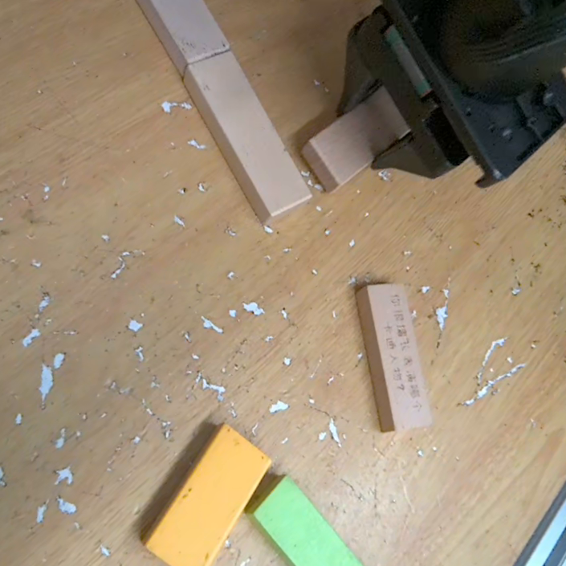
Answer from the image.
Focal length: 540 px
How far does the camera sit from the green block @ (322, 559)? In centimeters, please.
About 25.4 cm
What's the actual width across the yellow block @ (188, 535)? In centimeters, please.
About 2.8 cm
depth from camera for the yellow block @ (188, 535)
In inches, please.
About 9.2 in
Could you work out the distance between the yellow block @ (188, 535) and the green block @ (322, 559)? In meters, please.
About 0.065 m
